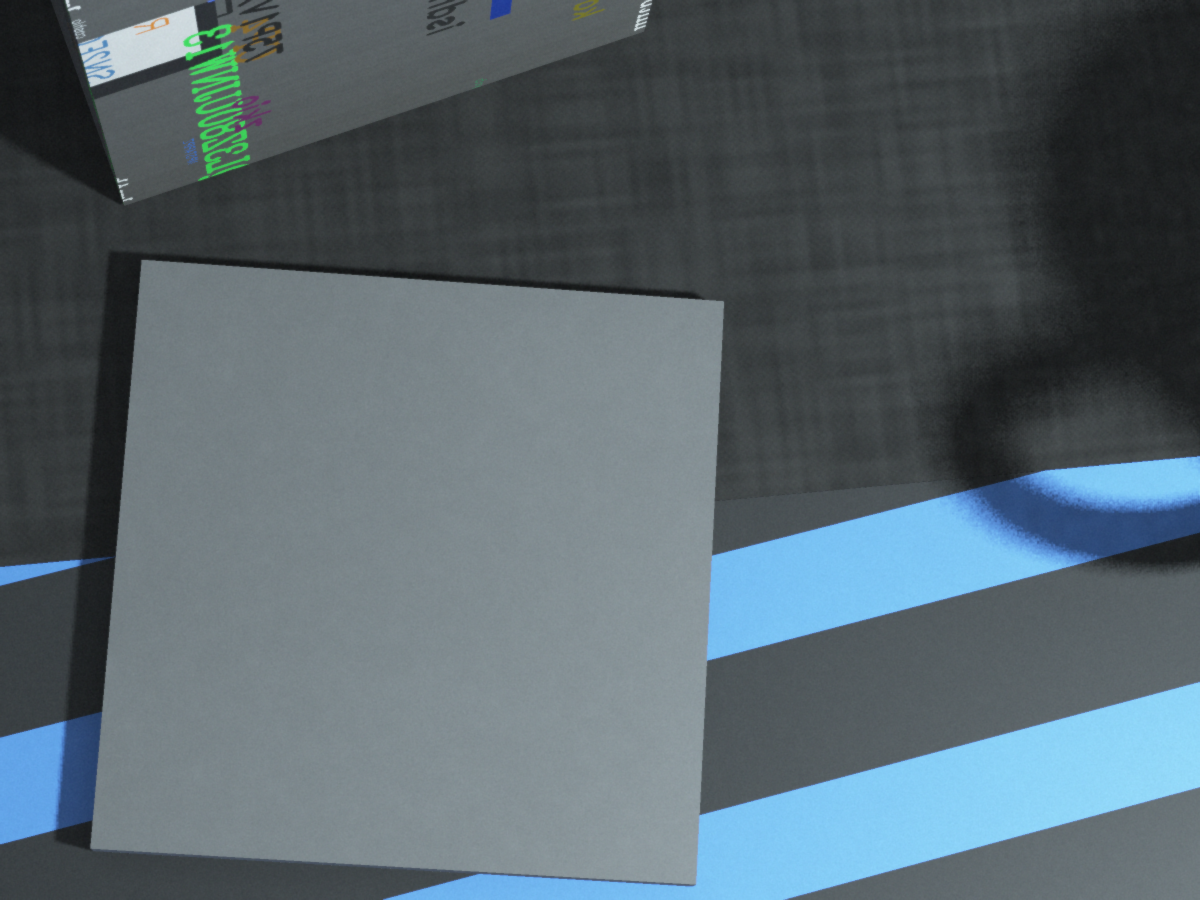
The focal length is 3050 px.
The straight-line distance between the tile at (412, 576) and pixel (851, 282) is 9.2 cm.
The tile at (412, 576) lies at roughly 50.2 cm from the camera.
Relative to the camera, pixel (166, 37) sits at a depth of 44.5 cm.
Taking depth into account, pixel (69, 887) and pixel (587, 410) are 11.5 cm apart.
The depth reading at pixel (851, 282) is 52.4 cm.
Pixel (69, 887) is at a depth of 49.4 cm.
